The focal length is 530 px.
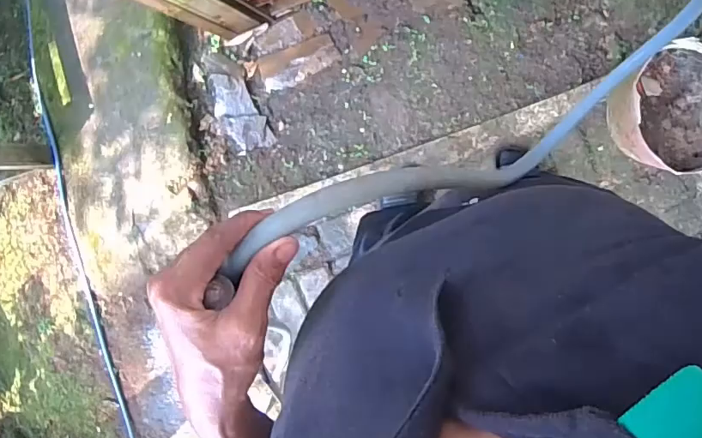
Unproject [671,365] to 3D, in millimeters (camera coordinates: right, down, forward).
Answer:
(120, 64, 173)

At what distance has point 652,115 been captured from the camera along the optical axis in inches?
38.48

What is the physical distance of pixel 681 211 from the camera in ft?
3.89

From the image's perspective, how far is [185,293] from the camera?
0.29 meters

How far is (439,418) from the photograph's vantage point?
19.9cm

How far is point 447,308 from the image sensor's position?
246mm

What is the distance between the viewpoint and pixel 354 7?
1320 mm

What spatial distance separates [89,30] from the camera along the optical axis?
1.46m

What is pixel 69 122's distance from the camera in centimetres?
152.0

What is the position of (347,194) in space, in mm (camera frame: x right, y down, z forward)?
(-2, -15, 326)

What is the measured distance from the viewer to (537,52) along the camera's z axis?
125.9 cm
